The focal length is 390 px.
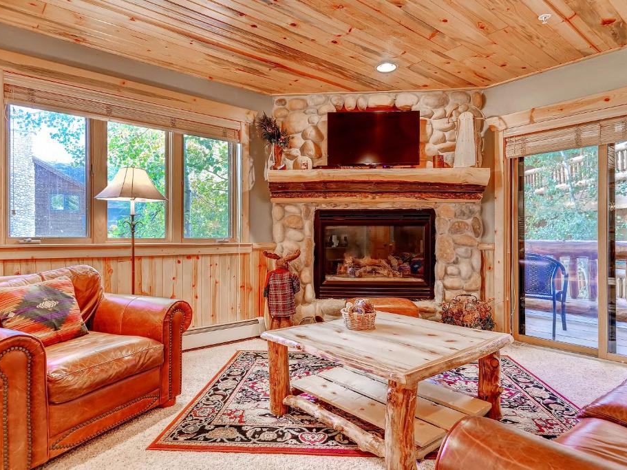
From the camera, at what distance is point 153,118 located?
133 inches

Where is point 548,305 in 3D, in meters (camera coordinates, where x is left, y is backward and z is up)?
(-2.15, -3.52, -0.64)

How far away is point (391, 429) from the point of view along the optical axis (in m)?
1.54

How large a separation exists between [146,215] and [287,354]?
200 cm

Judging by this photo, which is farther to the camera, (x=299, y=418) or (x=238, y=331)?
(x=238, y=331)

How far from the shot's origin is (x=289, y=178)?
368 cm

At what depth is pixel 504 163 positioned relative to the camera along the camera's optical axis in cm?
368

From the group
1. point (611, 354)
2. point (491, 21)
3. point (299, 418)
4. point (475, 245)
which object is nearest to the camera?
point (299, 418)

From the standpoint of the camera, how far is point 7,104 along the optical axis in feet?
9.07

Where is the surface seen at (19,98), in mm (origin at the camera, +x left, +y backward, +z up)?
(2068, -2791, 960)

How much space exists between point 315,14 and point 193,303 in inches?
101

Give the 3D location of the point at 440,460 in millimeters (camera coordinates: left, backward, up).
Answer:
(-252, -765, -446)

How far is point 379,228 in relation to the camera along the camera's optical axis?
13.2 ft

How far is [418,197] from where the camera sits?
3680 mm

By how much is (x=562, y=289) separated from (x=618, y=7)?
2.19 metres

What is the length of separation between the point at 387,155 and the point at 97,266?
8.93ft

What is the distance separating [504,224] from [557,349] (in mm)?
1187

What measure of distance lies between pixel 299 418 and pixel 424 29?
2.66m

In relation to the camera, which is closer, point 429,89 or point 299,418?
point 299,418

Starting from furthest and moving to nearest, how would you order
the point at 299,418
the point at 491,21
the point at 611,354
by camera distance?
the point at 611,354 → the point at 491,21 → the point at 299,418

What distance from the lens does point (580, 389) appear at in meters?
2.49

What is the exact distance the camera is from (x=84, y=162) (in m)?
3.10

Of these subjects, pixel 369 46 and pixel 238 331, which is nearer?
pixel 369 46
